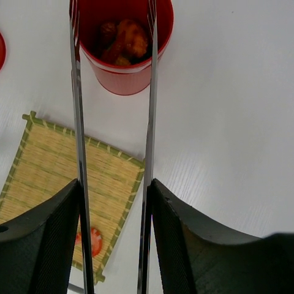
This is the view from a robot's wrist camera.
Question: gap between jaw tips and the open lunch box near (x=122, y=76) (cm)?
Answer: around 17.2 cm

